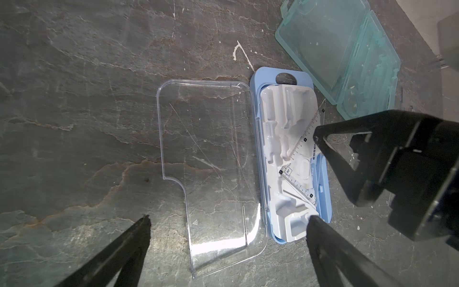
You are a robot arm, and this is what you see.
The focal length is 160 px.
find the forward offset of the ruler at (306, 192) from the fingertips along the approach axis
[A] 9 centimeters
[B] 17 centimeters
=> [A] 9 centimeters
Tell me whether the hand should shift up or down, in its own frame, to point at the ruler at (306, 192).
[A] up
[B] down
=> [B] down
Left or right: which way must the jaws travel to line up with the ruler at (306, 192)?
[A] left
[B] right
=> [B] right
